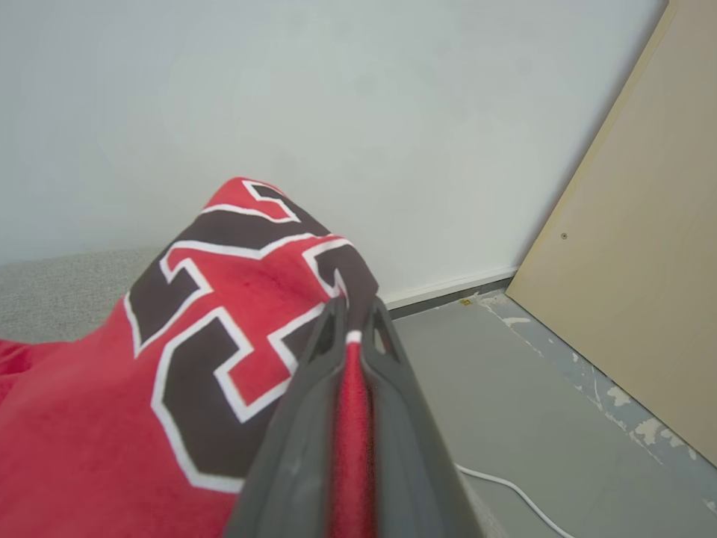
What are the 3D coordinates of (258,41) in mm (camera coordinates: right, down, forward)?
(-98, -221, 351)

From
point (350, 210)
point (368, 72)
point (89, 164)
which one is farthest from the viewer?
point (350, 210)

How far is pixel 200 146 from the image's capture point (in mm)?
386

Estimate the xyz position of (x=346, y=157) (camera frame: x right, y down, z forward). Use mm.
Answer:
(-18, -148, 486)

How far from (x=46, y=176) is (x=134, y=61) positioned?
13.4cm

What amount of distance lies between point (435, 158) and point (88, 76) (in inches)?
17.01

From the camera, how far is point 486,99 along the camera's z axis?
54.1cm

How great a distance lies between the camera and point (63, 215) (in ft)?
1.174

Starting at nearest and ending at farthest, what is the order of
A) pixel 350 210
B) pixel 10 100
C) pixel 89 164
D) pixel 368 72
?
1. pixel 10 100
2. pixel 89 164
3. pixel 368 72
4. pixel 350 210

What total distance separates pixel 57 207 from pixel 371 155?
359 millimetres

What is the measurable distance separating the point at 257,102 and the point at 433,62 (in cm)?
23.5

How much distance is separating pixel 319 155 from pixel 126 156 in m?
0.211

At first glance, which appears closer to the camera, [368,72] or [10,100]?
[10,100]

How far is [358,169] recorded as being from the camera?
50.7 cm

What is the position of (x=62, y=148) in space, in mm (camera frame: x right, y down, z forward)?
(-267, -109, 322)

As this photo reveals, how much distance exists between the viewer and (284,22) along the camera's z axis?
35.2cm

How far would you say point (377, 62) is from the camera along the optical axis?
16.79 inches

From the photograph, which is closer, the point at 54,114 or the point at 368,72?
the point at 54,114

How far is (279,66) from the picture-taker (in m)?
0.376

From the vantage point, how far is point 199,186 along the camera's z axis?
413 millimetres

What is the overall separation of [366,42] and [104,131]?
11.13 inches

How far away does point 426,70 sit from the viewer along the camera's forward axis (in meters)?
0.465
